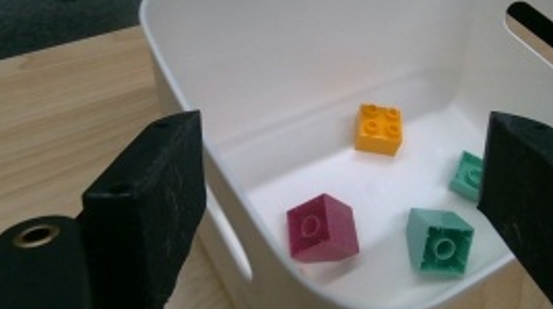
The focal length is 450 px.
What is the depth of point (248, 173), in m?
0.311
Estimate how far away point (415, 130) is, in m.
0.362
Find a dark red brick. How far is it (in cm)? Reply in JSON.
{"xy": [322, 229], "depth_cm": 26.0}
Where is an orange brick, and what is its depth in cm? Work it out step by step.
Pixel: (380, 126)
Edges: (375, 154), (382, 105)
Size in the image = √((382 - 375)² + (154 - 105)²) = 49 px
Real size ≈ 3.8 cm
Depth = focal length · real size / size in the image = 450 · 3.8 / 49 = 34.9 cm
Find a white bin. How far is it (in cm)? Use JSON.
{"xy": [296, 25], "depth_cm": 28.2}
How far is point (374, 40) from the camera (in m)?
0.338
